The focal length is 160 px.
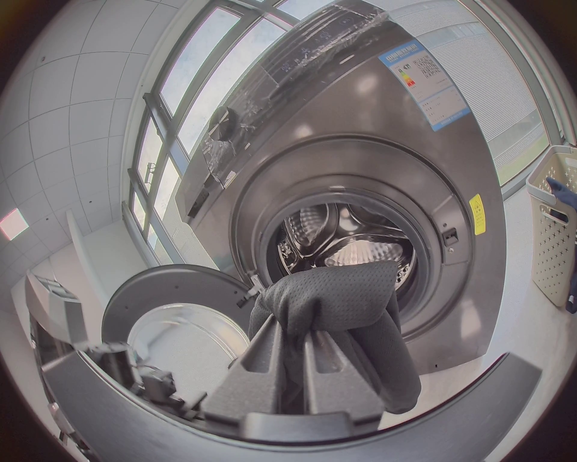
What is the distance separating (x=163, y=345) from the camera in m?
0.208

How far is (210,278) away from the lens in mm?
305

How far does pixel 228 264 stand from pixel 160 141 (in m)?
2.045

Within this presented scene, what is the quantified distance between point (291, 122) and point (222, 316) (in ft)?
1.246

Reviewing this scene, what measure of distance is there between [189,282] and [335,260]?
0.488 meters

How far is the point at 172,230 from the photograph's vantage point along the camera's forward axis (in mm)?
2108

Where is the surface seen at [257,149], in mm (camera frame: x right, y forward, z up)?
(-47, 216, 123)

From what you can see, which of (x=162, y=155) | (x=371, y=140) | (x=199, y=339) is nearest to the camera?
(x=371, y=140)

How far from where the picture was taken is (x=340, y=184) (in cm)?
19.9

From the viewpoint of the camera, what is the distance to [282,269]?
15.25 inches

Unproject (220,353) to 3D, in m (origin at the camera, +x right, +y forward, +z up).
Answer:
(-0.132, 0.236, -0.236)

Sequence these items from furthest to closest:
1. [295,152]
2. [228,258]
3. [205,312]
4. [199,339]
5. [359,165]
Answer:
1. [228,258]
2. [205,312]
3. [199,339]
4. [295,152]
5. [359,165]

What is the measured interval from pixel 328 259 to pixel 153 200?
2.830 m

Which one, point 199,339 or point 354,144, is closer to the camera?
point 354,144

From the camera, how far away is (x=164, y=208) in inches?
78.10

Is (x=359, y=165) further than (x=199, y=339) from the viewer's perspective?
No

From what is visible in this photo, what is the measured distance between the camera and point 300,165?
210 mm

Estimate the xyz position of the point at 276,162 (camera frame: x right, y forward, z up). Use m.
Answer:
(-0.018, 0.219, 0.101)

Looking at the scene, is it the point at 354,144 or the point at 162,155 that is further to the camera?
the point at 162,155

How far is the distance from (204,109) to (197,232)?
1.381 metres

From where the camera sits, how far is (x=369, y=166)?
0.174 metres

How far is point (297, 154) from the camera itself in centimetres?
20.2

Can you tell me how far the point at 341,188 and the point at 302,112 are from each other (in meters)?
0.113
